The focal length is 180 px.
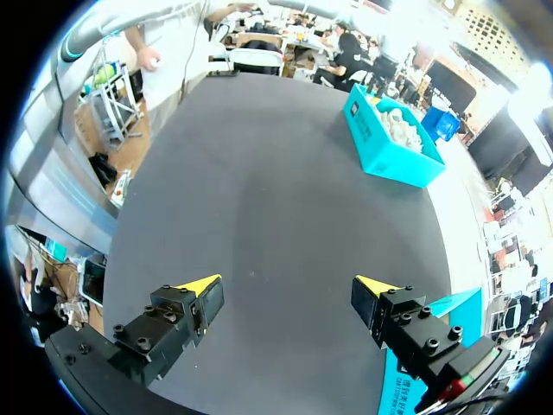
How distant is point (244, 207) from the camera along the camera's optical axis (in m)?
0.377

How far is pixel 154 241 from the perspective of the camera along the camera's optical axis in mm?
298

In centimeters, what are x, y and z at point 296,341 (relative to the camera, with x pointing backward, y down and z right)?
(-27.5, 23.9, 1.5)

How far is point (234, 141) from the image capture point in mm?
456

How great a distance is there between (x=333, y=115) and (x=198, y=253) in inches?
25.76

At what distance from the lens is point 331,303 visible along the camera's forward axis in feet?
1.054

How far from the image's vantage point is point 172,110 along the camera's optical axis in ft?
2.346

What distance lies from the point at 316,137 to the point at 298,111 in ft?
0.506

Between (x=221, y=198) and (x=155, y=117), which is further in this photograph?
(x=155, y=117)

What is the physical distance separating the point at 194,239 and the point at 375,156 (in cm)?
49.2

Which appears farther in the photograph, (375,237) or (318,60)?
(318,60)

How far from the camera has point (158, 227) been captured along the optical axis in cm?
31.2

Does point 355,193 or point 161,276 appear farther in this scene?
point 355,193

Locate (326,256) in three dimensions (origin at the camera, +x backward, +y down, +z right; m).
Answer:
(-0.364, 0.091, 0.078)

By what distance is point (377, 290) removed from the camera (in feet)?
0.273

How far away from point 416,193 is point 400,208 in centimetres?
14.1

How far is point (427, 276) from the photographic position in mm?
393
